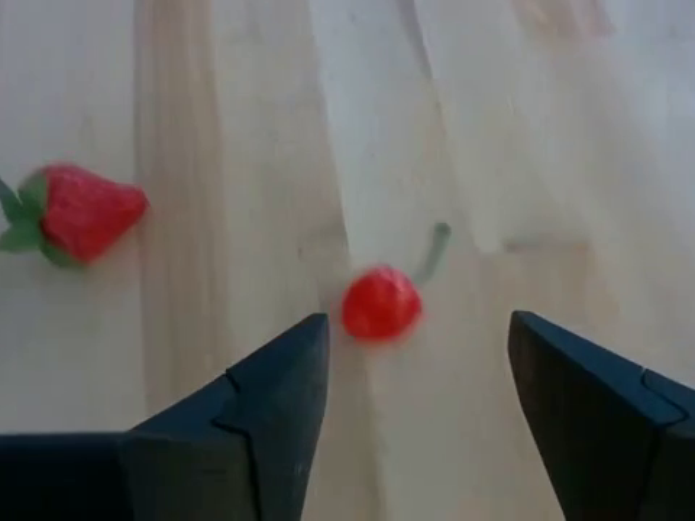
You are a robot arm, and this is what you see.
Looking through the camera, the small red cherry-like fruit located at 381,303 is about 14.5 cm away.
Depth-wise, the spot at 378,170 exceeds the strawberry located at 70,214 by 2.6 cm.
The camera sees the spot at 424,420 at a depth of 15.0 cm.
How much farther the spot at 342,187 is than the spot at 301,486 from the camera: 9.3 cm.
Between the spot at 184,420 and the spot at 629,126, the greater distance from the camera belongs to the spot at 629,126.
